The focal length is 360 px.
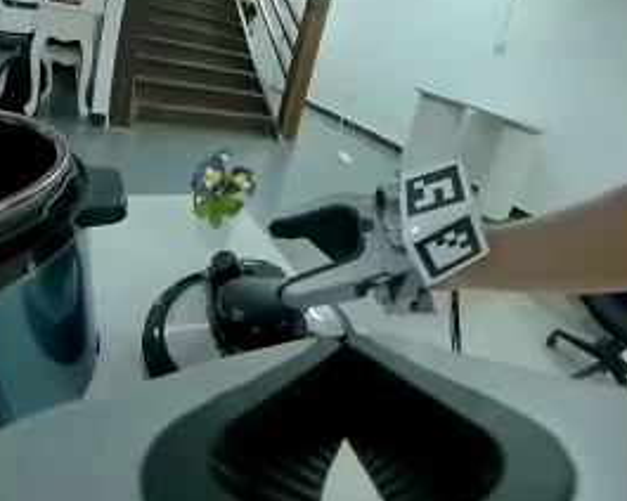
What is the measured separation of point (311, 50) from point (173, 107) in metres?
1.214

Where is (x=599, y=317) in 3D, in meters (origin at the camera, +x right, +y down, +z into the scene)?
(1.310, 0.376, 1.420)

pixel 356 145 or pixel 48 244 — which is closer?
pixel 48 244

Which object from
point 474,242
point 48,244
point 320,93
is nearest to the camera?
point 48,244

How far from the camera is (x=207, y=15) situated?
3.131 metres

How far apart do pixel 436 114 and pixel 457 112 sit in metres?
0.182

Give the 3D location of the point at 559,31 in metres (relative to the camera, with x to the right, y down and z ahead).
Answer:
(1.917, -1.597, 2.052)

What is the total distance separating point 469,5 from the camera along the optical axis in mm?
2553

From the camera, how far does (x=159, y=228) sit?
57.9 cm

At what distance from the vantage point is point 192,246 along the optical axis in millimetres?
565

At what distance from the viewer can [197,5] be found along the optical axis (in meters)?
3.114

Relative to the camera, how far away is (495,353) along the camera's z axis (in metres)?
1.671

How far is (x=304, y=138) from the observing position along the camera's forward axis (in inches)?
122.86

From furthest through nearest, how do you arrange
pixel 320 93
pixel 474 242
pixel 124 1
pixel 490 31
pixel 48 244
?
pixel 320 93 > pixel 490 31 > pixel 124 1 > pixel 474 242 > pixel 48 244

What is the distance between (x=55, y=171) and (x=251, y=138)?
8.936 feet

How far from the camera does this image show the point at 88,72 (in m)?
2.049

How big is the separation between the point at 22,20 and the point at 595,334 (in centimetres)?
683.7

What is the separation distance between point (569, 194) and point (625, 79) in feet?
3.116

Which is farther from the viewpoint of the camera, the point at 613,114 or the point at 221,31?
the point at 221,31

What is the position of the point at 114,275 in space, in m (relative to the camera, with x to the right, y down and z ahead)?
(-0.268, 0.042, 0.461)

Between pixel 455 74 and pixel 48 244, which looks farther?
pixel 455 74

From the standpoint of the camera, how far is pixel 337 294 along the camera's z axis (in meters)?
0.323

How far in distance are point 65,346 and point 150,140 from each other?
230.4 centimetres
